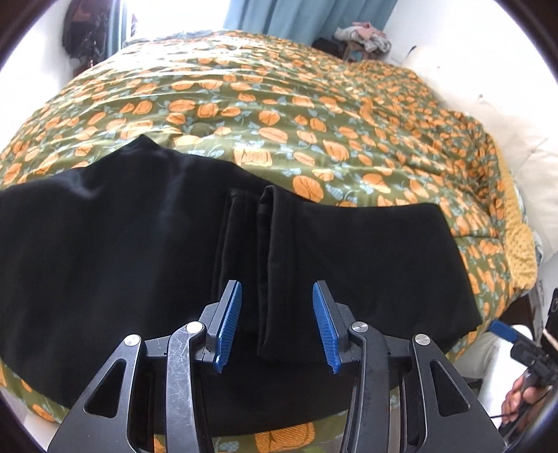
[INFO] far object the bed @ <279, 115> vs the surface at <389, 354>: the bed @ <279, 115>
